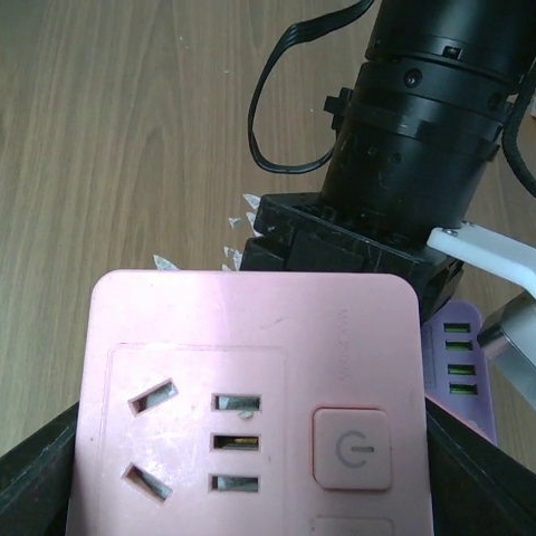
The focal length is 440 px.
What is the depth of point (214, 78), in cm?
30.7
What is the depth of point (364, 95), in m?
0.16
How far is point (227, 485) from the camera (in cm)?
7.3
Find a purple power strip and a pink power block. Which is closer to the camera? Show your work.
Purple power strip: at (457, 379), depth ≈ 21.2 cm
Pink power block: at (252, 399), depth ≈ 7.5 cm
Depths: 7.5 < 21.2
Closer to the camera: pink power block
